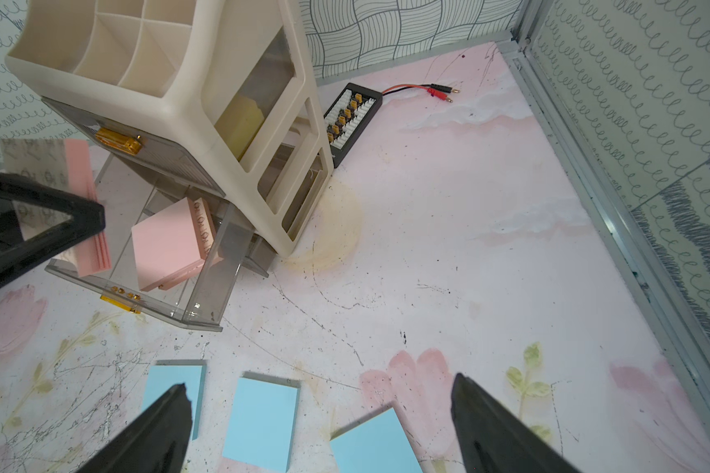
Relative to the gripper's current aim, how far over and up or down is the black connector board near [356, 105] in millimeters? Roughly is fine.
It needs 59 mm to the right and 72 mm up.
distance camera the black connector board
Give it in millimeters. Roughly is fine.
454 mm or so.
